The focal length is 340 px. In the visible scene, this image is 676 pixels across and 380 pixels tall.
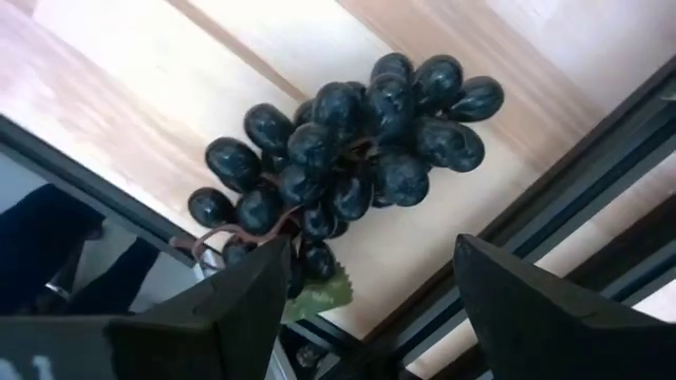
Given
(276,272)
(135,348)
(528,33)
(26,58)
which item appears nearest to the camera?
(135,348)

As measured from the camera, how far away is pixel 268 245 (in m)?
0.10

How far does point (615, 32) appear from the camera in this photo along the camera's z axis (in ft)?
0.43

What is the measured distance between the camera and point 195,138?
0.17m

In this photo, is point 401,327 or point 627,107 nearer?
point 627,107

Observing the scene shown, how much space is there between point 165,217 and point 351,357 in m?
0.14

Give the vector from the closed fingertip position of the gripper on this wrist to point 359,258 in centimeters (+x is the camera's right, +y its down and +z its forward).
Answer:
(0.1, 1.8, 8.0)

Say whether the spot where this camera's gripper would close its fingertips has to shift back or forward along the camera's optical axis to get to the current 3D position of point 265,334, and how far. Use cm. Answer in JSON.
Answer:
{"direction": "back", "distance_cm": 2.5}

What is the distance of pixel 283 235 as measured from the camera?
0.348ft

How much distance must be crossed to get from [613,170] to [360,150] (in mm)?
112

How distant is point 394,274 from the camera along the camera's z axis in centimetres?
19.2

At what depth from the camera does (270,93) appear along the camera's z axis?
0.15 metres

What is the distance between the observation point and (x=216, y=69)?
0.15 metres

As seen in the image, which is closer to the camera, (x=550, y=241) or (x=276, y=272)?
(x=276, y=272)

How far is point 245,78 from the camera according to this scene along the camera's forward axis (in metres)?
0.15

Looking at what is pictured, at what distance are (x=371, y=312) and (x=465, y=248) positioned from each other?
0.408 feet

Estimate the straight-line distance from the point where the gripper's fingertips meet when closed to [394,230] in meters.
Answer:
0.07

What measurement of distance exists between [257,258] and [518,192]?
0.13m

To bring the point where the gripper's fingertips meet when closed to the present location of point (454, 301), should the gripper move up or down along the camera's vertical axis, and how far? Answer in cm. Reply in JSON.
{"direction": "down", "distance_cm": 4.0}

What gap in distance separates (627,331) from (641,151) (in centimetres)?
13.1

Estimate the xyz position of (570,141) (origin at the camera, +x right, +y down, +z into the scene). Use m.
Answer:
(0.102, -0.022, 0.150)

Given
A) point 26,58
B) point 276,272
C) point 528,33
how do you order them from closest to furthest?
point 276,272 < point 528,33 < point 26,58

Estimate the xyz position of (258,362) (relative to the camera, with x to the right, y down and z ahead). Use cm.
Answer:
(-1.9, 4.0, 8.0)

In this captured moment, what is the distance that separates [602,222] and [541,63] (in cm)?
8.6

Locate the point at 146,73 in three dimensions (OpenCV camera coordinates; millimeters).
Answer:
(-85, -52, 152)

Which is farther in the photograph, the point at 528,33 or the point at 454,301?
the point at 454,301

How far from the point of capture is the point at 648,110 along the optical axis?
0.14m
